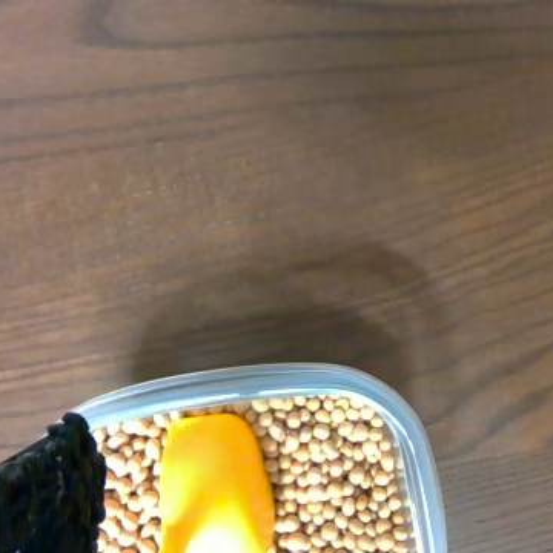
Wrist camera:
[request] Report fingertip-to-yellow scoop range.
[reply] Approx. 10.4 cm.
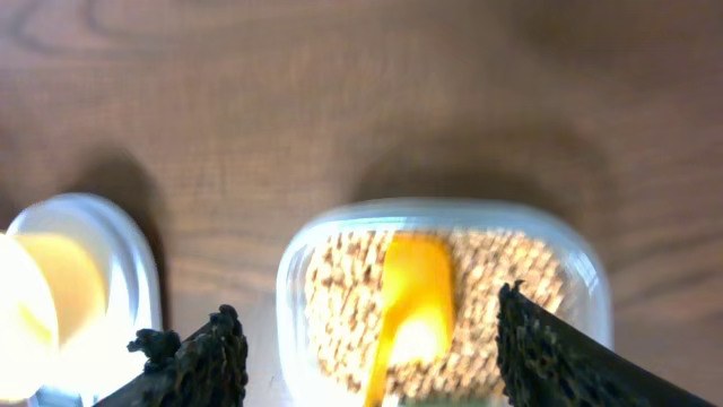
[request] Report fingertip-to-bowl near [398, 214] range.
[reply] Approx. 9.6 cm.
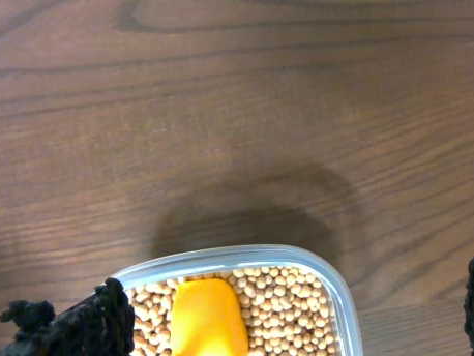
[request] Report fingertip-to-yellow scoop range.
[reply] Approx. 10.3 cm.
